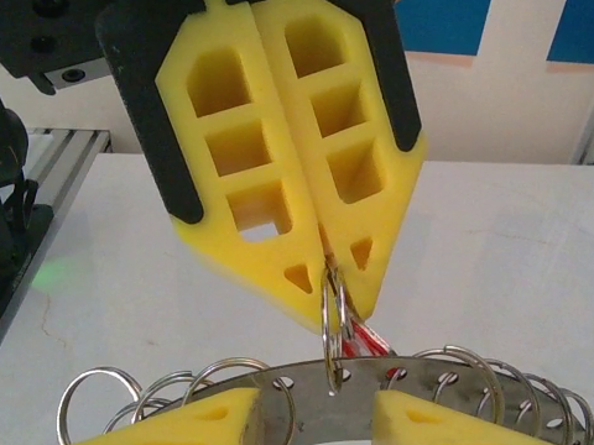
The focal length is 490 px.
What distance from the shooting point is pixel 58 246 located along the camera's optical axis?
0.426 meters

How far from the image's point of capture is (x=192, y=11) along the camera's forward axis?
86 mm

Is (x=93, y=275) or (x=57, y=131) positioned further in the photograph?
(x=57, y=131)

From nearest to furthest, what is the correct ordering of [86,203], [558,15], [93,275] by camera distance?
[93,275] → [86,203] → [558,15]

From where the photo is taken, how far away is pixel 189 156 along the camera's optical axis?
0.279ft

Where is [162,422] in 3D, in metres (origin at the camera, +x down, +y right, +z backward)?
(0.031, -0.021, -0.076)

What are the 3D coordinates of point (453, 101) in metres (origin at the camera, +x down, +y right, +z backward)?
(-0.174, 0.226, -0.700)

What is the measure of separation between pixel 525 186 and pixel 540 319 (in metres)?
0.278

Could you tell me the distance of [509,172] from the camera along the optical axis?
0.655 metres

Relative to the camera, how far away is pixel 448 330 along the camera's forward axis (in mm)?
370

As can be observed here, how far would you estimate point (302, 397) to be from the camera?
0.103 m

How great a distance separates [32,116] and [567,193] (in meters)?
0.693

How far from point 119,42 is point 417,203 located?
49.9 cm

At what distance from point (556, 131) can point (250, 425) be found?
80.2 centimetres

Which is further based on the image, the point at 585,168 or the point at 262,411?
the point at 585,168

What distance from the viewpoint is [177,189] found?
0.280ft

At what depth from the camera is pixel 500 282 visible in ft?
1.413
